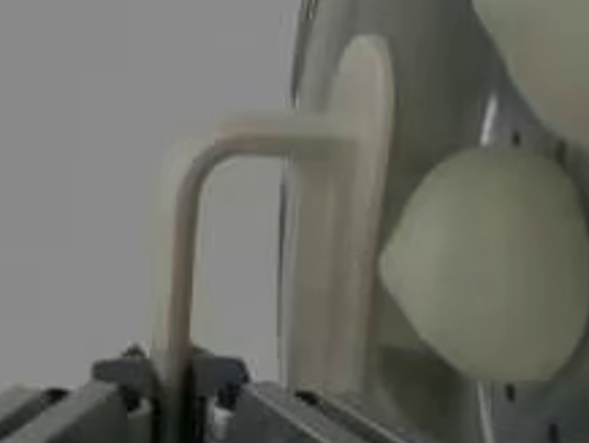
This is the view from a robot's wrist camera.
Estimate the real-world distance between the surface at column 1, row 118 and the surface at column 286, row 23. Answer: 16.6 cm
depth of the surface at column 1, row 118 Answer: 46.8 cm
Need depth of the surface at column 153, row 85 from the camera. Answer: 48.7 cm
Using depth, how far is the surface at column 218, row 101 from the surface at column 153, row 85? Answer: 3.8 cm
